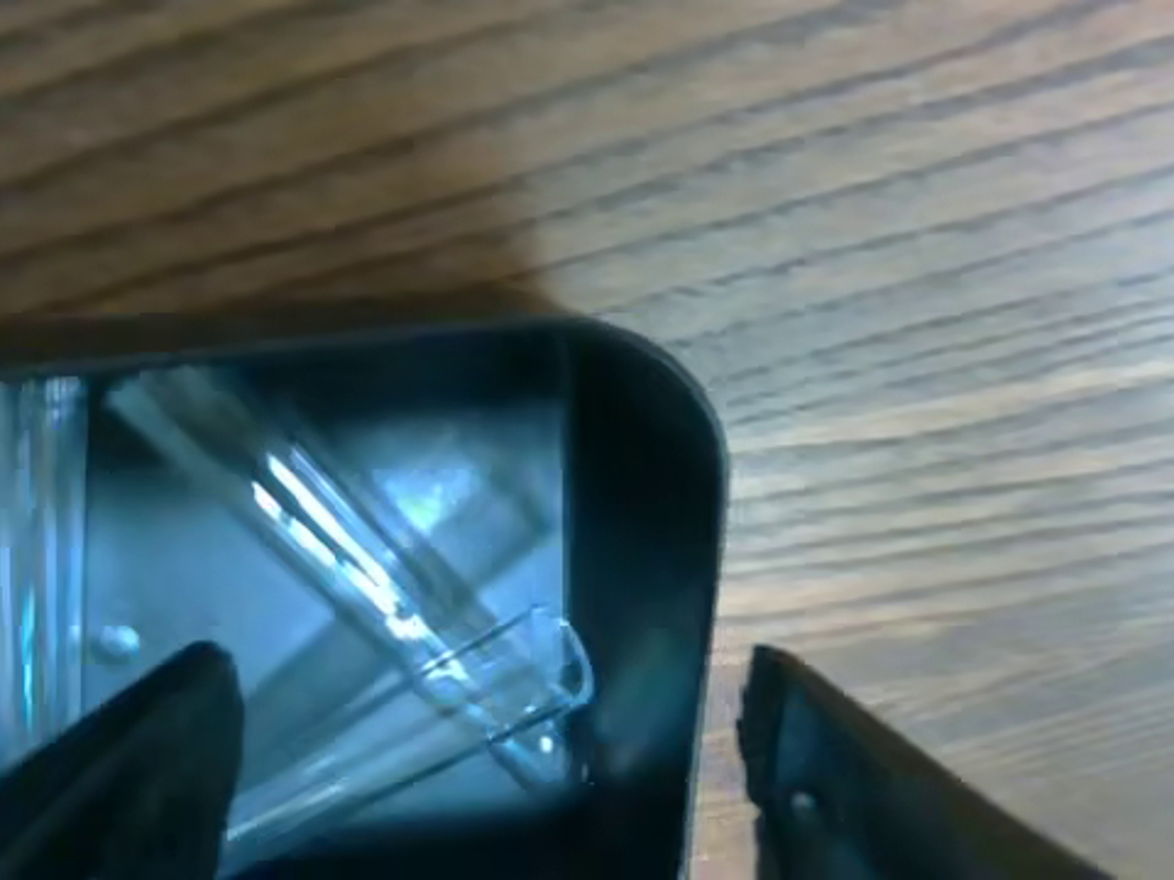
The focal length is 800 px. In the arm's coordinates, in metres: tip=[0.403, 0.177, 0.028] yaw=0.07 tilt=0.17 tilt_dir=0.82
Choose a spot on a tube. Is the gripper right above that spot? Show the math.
Tube: at (407, 587)
Going straight down, the gripper lands at: (462, 537)
Offset right in the image ≈ -0.010 m
Offset up in the image ≈ -0.009 m
Image right, in the arm's axes = (cos(yaw), sin(yaw)) = (cos(0.07), sin(0.07)) = (0.998, 0.070)
Image up, in the arm's axes = (-sin(yaw), cos(yaw)) = (-0.070, 0.998)
Move = offset right × image right + offset up × image up = -0.010 × (0.998, 0.070) + (-0.009) × (-0.070, 0.998) = (-0.009, -0.010) m
Target = tip + move = (0.403, 0.177) + (-0.009, -0.010) = (0.394, 0.167) m
Length of the move = √((-0.009)² + (-0.010)²) = 0.013 m
Lined up (within 0.02 m)? 0.013 < 0.02, so yes
